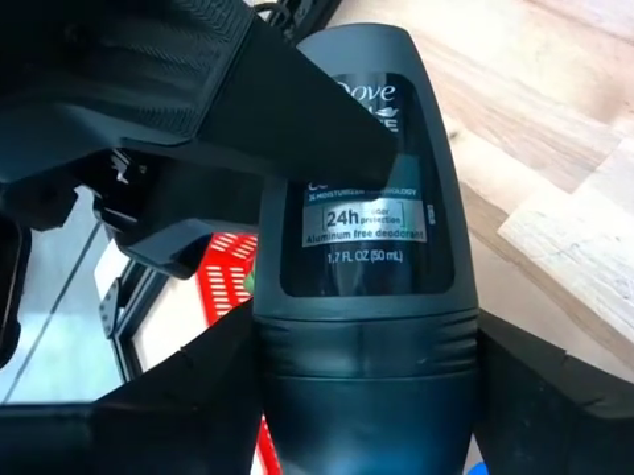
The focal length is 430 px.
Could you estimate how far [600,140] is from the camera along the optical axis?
0.253 metres

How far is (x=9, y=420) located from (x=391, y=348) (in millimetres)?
55

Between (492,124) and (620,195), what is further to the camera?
(492,124)

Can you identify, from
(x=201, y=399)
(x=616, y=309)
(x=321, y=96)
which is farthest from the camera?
(x=616, y=309)

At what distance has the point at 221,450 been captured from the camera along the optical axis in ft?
0.222

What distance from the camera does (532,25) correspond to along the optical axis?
30.0cm

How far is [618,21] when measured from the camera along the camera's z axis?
0.262 metres

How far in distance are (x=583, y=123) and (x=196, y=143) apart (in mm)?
270

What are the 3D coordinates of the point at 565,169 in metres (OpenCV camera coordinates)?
(0.155, -0.042, 0.263)

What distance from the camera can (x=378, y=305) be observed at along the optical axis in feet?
0.251

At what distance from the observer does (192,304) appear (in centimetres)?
48.0

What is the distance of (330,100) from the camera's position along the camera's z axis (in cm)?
8.3

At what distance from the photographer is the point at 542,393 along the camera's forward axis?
0.066 metres

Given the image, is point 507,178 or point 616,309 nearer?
point 616,309

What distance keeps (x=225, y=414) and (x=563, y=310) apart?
0.780 feet

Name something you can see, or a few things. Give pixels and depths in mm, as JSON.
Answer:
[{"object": "deodorant bottle", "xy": [369, 198], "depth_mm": 85}, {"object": "dark deodorant", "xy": [373, 224], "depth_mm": 83}]

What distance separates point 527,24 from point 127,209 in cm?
30.1

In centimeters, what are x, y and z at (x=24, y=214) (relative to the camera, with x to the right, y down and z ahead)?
(-8.6, -0.7, 12.6)
